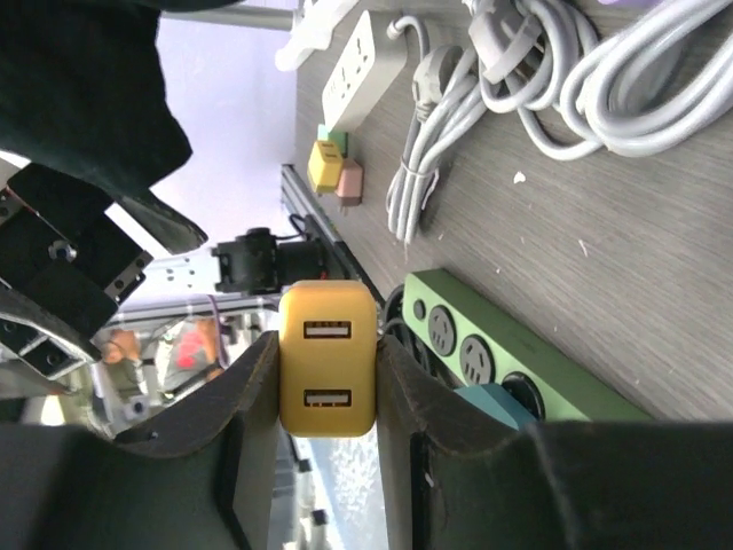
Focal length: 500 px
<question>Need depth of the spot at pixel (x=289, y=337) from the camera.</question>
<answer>Roughly 0.126 m from the viewpoint.</answer>
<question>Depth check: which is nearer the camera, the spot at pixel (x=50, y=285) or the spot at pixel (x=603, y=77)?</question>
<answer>It's the spot at pixel (x=603, y=77).</answer>
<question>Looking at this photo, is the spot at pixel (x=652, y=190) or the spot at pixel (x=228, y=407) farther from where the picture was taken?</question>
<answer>The spot at pixel (x=652, y=190) is further.</answer>
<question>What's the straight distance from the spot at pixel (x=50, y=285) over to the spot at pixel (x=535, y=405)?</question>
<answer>Roughly 0.286 m in a straight line.</answer>
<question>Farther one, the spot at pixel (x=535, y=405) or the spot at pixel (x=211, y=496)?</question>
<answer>The spot at pixel (x=535, y=405), I'd say.</answer>
